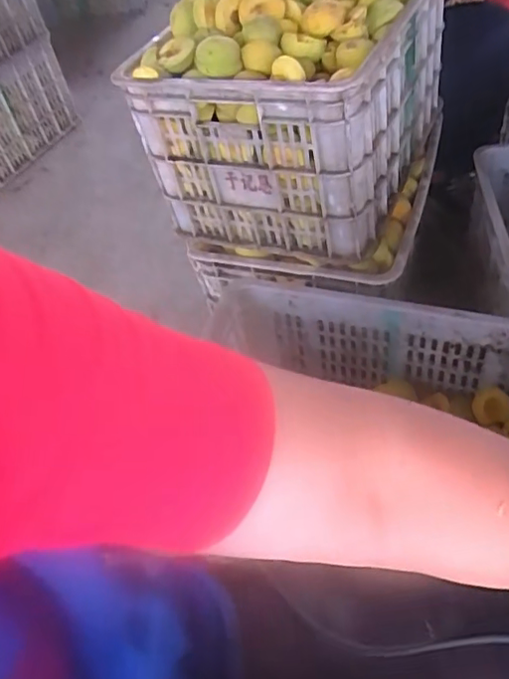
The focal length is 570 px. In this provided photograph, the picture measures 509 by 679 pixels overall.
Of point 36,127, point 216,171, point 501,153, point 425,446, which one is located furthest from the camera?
point 36,127

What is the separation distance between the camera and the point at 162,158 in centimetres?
84.3

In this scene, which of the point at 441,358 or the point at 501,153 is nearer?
the point at 441,358

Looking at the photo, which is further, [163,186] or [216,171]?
[163,186]

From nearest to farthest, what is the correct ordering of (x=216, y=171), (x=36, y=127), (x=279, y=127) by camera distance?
(x=279, y=127) → (x=216, y=171) → (x=36, y=127)

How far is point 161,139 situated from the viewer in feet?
2.673

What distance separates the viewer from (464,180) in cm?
126.9

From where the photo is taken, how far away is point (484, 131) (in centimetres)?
132.5

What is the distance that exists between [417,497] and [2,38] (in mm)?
2040

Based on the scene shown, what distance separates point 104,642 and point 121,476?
5.81 inches

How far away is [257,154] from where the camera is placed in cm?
74.3

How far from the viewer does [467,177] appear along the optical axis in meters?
1.273

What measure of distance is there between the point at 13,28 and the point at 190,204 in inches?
57.83

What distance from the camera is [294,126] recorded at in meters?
0.699

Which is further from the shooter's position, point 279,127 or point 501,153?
point 501,153

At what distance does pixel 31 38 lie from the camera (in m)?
1.949

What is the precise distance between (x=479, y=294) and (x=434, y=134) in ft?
1.058

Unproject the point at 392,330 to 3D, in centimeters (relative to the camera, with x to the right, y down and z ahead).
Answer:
(20.1, -1.3, 82.9)

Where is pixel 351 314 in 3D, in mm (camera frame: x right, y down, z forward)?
(143, -37, 837)

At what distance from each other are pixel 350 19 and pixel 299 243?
30.9cm

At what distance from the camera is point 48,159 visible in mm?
2218

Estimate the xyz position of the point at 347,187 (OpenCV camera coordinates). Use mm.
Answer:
(124, -202, 748)

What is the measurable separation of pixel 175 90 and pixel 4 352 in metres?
0.644
